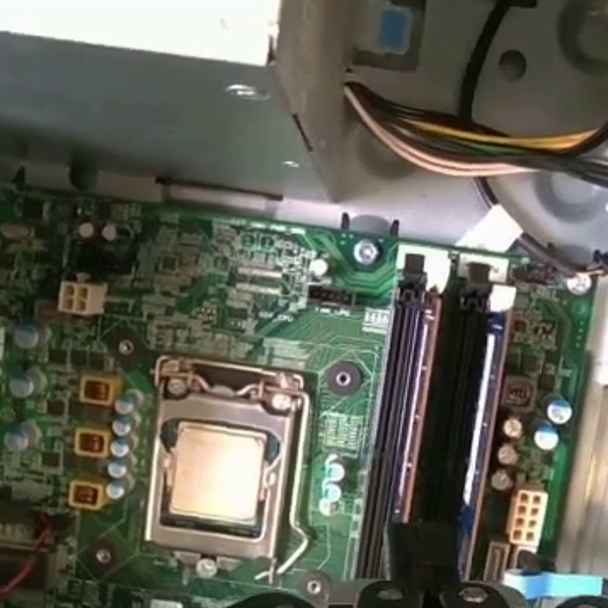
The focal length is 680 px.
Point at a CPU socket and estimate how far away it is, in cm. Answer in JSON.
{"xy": [232, 419], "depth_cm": 22.7}
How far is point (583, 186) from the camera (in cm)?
23.5
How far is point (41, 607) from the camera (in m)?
0.239
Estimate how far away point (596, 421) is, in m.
0.242
